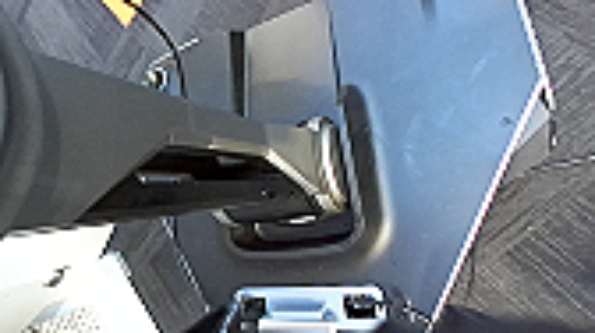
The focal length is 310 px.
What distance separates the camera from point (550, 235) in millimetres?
586

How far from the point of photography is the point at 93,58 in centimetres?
114.4

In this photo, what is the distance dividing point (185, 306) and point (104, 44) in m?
0.959

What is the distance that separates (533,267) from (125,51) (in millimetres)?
1305

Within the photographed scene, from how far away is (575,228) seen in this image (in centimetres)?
57.2

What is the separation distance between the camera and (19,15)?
52.38 inches

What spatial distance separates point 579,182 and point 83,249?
120.1cm

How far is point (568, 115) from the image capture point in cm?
57.7

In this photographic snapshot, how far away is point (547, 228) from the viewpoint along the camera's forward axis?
0.587m

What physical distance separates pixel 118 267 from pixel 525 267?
1114 mm

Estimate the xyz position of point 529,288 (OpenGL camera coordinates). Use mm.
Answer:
(471, -234, -603)

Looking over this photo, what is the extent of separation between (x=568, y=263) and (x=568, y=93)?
320mm

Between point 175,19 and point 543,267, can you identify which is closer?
point 543,267

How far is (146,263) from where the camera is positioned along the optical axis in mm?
1014

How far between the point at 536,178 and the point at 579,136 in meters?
0.103

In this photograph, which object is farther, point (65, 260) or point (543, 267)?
point (65, 260)

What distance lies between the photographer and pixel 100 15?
1.125 metres

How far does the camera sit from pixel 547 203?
588 mm

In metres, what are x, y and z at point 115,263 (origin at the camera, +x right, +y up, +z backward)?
(-0.574, -0.313, -1.019)

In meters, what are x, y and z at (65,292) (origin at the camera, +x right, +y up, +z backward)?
(-0.676, -0.372, -0.931)
